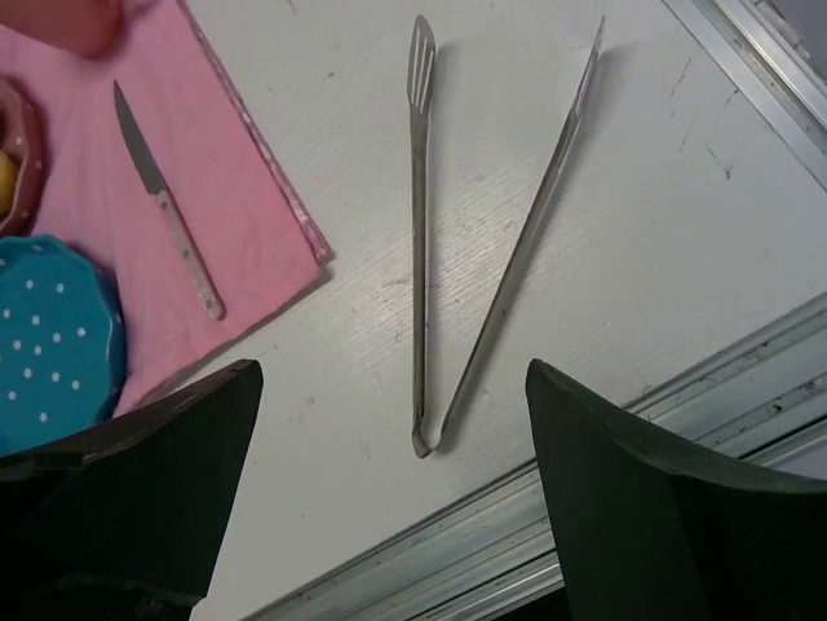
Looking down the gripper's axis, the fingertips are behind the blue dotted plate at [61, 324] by 177 mm.
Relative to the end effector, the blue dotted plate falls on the left.
